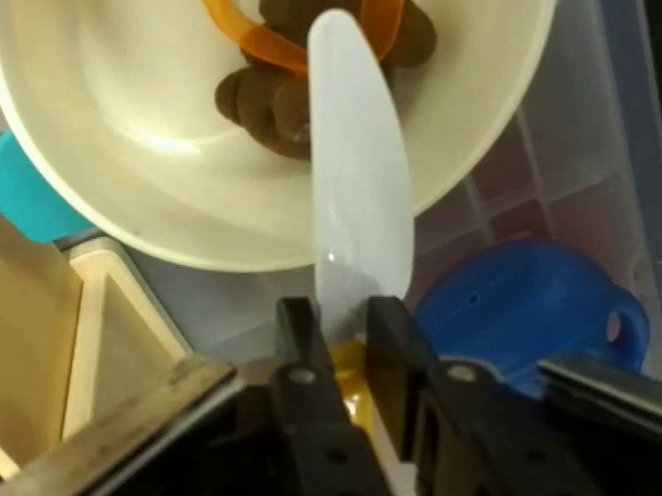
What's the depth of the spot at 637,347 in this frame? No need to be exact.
Estimated at 29 centimetres.

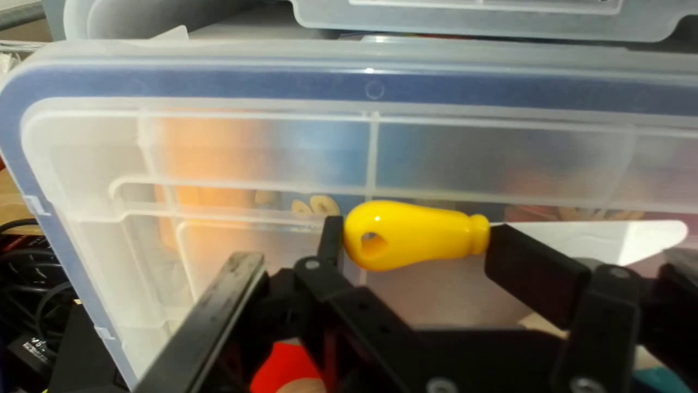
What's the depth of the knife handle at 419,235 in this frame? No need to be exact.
Estimated at 15 centimetres.

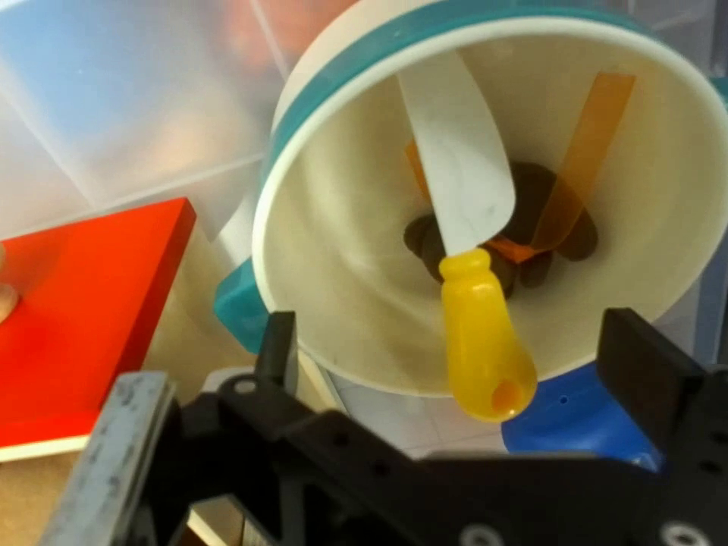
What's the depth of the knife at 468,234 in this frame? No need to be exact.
Estimated at 17 centimetres.

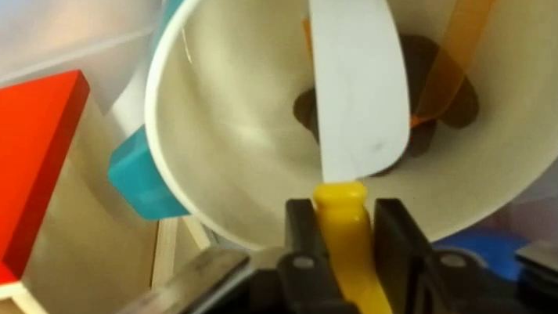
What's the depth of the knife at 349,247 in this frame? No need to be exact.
Estimated at 17 centimetres.

